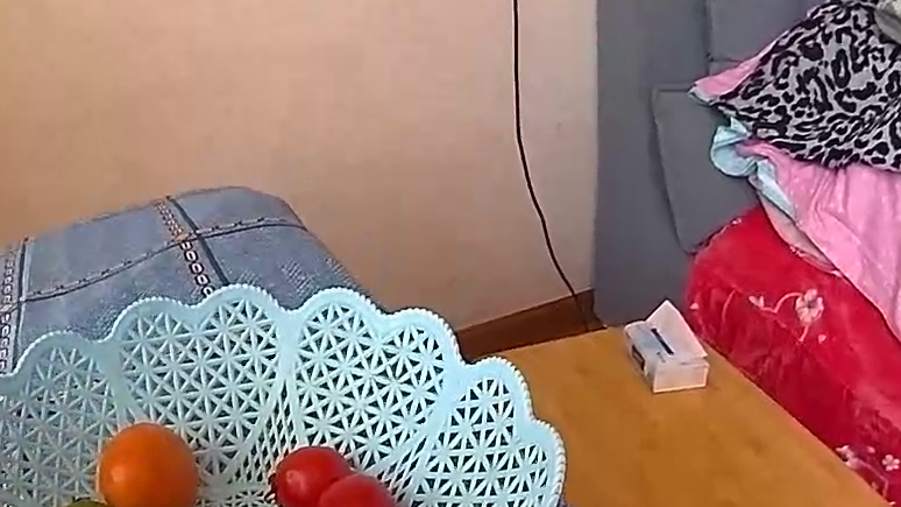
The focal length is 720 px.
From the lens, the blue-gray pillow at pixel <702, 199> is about 131 cm away.
